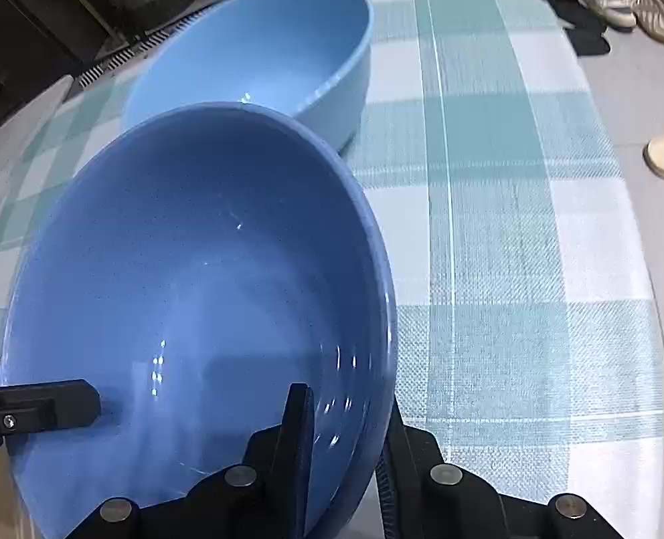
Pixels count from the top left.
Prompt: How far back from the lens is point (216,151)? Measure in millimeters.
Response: 146

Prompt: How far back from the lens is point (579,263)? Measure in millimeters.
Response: 191

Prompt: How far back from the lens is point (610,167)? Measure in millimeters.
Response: 203

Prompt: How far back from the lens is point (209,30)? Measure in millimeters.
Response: 257

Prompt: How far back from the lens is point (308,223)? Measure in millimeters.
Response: 146

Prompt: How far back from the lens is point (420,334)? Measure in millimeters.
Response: 207

